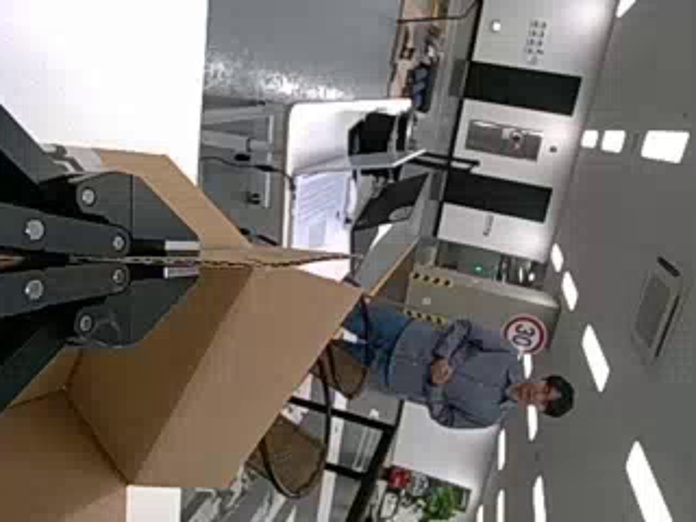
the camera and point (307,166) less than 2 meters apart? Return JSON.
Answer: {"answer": true}
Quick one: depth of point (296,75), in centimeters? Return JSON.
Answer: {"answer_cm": 265.9}
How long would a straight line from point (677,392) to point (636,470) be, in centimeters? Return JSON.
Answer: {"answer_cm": 71.1}
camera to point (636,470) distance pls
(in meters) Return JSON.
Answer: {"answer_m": 3.191}
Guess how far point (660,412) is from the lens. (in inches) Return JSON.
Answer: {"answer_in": 120.3}
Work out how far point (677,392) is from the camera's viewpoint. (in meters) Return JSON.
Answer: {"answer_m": 2.902}
